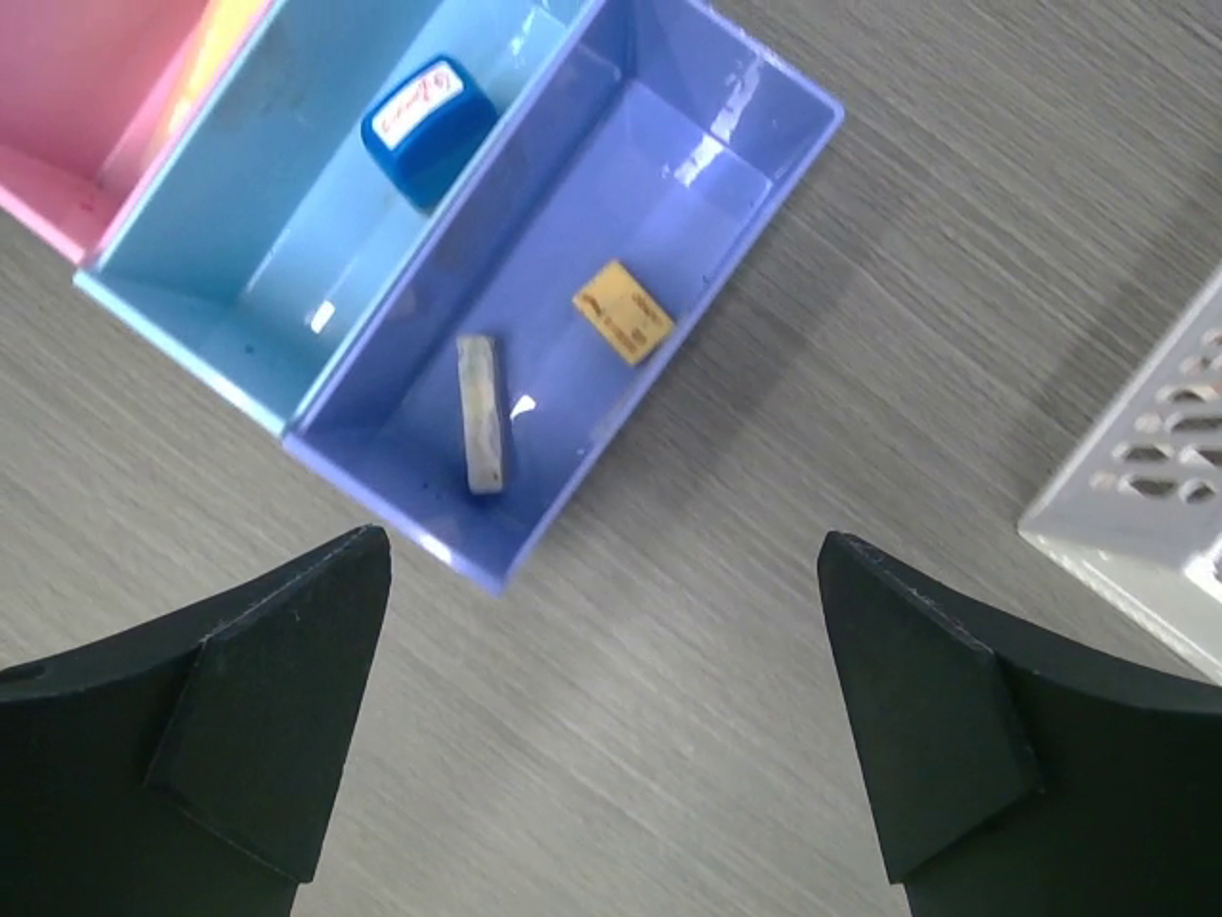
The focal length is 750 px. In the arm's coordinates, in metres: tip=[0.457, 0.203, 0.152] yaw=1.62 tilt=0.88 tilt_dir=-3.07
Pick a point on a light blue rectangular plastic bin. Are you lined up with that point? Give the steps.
Light blue rectangular plastic bin: pixel (270, 237)
Where the gripper would land, going straight down: (618, 507)
Error right in the image ≈ -0.128 m
Error up in the image ≈ 0.098 m
Image right, in the arm's axes = (cos(yaw), sin(yaw)) = (cos(1.62), sin(1.62)) = (-0.049, 0.999)
Image up, in the arm's axes = (-sin(yaw), cos(yaw)) = (-0.999, -0.049)
Move = error right × image right + error up × image up = -0.128 × (-0.049, 0.999) + 0.098 × (-0.999, -0.049) = (-0.092, -0.133) m
Target = tip + move = (0.457, 0.203) + (-0.092, -0.133) = (0.365, 0.070) m
Length of the move = √((-0.092)² + (-0.133)²) = 0.162 m
Lined up (within 0.02 m)? 0.162 ≥ 0.02, so no
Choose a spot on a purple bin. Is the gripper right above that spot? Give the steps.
Purple bin: pixel (659, 142)
Where the gripper would land, going straight down: (618, 507)
Error right in the image ≈ 0.016 m
Error up in the image ≈ 0.133 m
Image right, in the arm's axes = (cos(yaw), sin(yaw)) = (cos(1.62), sin(1.62)) = (-0.049, 0.999)
Image up, in the arm's axes = (-sin(yaw), cos(yaw)) = (-0.999, -0.049)
Move = error right × image right + error up × image up = 0.016 × (-0.049, 0.999) + 0.133 × (-0.999, -0.049) = (-0.134, 0.009) m
Target = tip + move = (0.457, 0.203) + (-0.134, 0.009) = (0.323, 0.212) m
Length of the move = √((-0.134)² + 0.009²) = 0.134 m
Lined up (within 0.02 m)? 0.134 ≥ 0.02, so no
